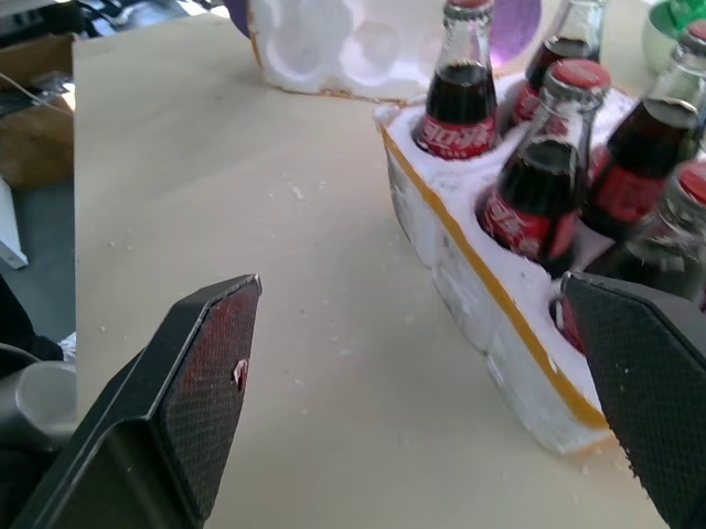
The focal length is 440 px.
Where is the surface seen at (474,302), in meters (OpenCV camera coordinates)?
(0.078, 0.023, 0.264)

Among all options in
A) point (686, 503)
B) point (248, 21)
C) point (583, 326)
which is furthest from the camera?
point (248, 21)

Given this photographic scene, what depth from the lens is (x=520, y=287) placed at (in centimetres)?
21.3

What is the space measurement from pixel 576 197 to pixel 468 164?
0.242ft

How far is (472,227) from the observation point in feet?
0.784

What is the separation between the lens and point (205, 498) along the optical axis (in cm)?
6.8

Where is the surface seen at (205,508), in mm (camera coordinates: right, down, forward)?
(-22, 38, 67)

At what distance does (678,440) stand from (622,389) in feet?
0.048

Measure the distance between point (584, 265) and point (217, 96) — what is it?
1.618ft

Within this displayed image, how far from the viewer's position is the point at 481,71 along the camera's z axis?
25.9 centimetres

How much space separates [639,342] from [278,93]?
55.8 cm

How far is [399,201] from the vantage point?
13.58 inches

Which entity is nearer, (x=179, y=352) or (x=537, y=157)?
(x=179, y=352)

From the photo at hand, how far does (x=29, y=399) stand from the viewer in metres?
0.431

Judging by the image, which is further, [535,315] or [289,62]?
[289,62]

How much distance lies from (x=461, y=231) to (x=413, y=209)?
8.1 cm

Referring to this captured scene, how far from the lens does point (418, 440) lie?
275 mm

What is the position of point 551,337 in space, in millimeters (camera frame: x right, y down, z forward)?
(92, 33, 195)

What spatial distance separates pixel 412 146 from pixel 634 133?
127 millimetres

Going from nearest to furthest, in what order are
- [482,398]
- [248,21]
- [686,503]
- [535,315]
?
[686,503], [535,315], [482,398], [248,21]

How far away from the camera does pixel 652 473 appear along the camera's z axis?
70mm

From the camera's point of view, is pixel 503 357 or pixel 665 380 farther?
pixel 503 357

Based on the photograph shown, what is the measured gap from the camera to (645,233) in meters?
0.179
